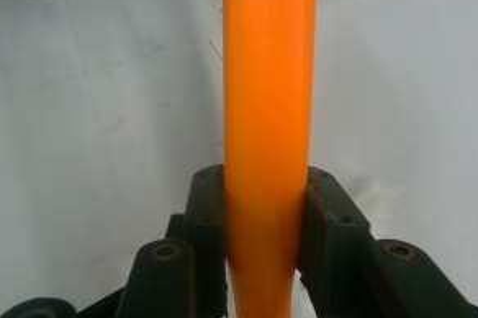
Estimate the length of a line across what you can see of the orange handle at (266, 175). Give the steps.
True size: about 2.1 cm
Edge pixels: (225, 175), (306, 175)
Size in pixels = 306 - 225 = 81 px
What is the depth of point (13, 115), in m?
0.219
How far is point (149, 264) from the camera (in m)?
0.067
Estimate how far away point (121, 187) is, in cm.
20.9
